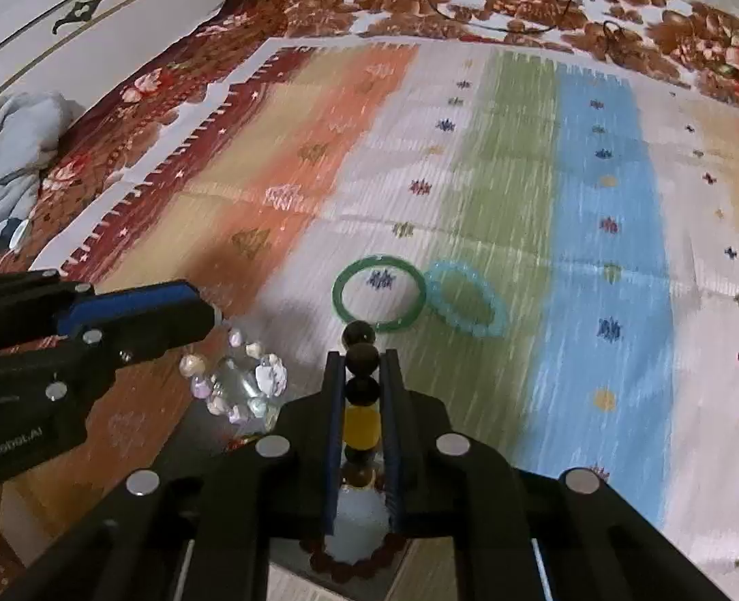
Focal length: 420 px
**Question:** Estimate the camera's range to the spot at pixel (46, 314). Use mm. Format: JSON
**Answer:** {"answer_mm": 132}

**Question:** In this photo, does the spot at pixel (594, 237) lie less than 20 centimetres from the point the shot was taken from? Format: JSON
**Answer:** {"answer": false}

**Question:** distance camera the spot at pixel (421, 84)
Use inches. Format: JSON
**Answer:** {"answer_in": 20.7}

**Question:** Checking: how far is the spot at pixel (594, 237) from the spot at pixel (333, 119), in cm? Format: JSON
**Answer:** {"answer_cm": 34.5}

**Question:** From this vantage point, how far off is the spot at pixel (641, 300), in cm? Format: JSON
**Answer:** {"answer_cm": 30.1}

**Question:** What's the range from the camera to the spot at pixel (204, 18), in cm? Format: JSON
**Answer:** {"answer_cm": 84.1}

